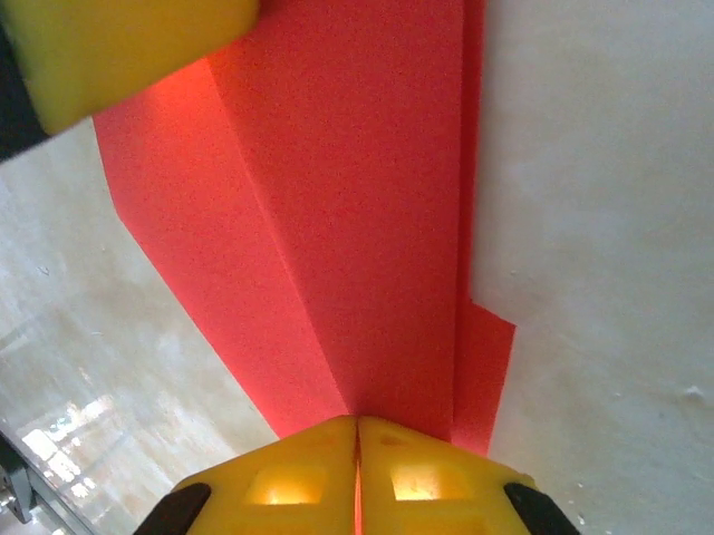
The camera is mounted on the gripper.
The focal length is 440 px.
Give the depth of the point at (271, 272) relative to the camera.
9.2 cm

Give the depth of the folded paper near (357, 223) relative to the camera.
7.5 cm

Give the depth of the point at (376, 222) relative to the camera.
7.3 cm

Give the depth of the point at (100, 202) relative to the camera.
12.2 cm

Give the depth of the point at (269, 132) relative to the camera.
7.6 cm

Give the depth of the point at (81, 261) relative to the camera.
14.1 cm

